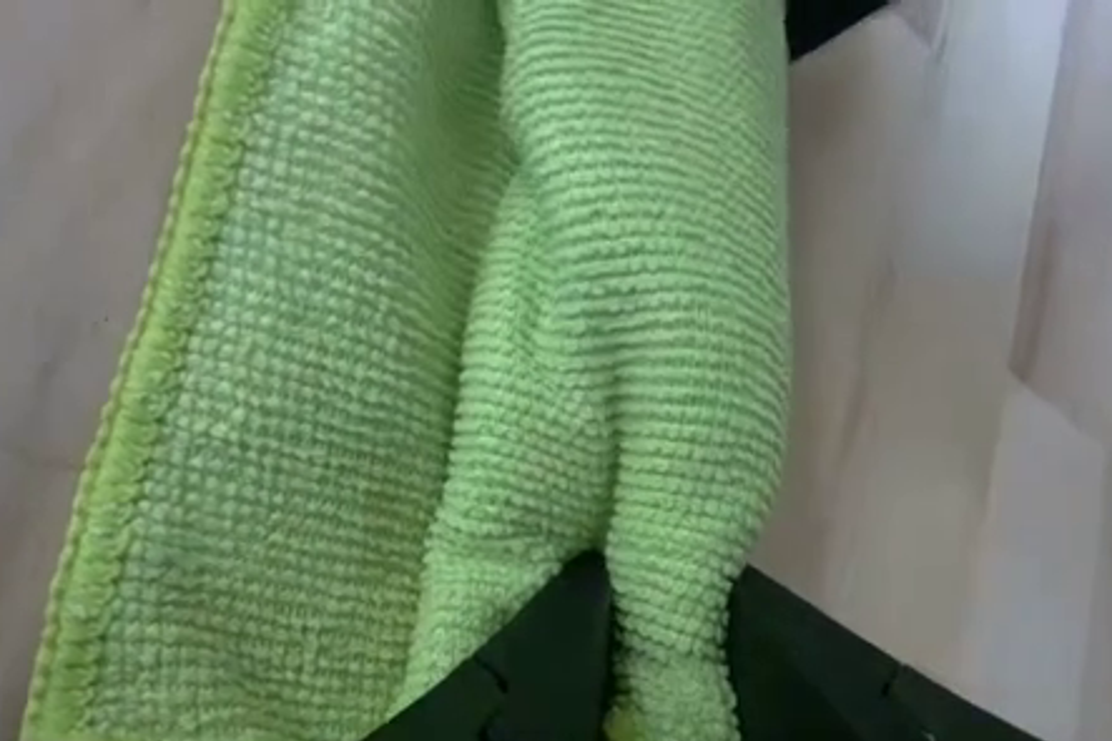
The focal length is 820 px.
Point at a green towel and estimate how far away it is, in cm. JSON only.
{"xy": [448, 393], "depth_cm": 10.1}
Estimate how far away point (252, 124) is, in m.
0.089
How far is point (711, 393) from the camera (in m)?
0.093
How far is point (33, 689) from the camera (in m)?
0.078
